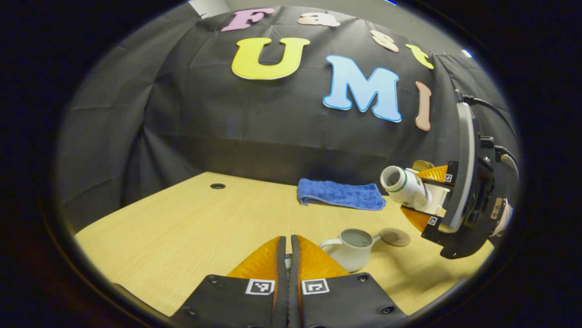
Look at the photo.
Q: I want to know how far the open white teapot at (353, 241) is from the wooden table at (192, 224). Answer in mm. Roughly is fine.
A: 340 millimeters
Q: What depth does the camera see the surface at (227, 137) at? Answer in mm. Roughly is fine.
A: 608 millimeters
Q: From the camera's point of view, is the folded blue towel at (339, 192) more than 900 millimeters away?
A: no
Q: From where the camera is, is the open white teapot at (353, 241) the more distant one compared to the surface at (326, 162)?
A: no
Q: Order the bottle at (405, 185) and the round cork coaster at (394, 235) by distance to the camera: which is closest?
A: the bottle
